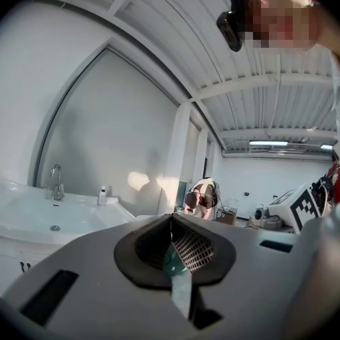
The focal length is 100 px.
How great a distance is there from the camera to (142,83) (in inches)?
41.51

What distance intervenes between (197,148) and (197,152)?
9.6 centimetres

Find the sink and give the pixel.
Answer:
[33,213]

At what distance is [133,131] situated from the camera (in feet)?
3.489

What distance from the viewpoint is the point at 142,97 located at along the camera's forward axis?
1091 millimetres

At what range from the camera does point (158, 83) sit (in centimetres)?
122.4

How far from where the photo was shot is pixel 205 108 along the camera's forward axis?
5.666ft

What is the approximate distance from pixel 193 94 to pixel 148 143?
3.874 feet

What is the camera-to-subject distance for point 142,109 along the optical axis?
1.124 metres

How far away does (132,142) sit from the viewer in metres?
1.073

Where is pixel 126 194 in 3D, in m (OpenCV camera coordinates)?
(-0.483, 0.278, 1.047)

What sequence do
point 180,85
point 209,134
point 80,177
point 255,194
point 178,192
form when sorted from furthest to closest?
point 255,194
point 209,134
point 178,192
point 180,85
point 80,177

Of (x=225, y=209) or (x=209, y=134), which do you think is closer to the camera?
(x=225, y=209)

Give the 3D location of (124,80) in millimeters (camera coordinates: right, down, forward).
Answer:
(-529, -1037, 865)

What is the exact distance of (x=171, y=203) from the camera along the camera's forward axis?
1.434 meters

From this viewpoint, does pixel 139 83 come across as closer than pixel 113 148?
No

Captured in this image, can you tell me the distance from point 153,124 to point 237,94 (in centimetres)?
161.7

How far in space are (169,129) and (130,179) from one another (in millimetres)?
983
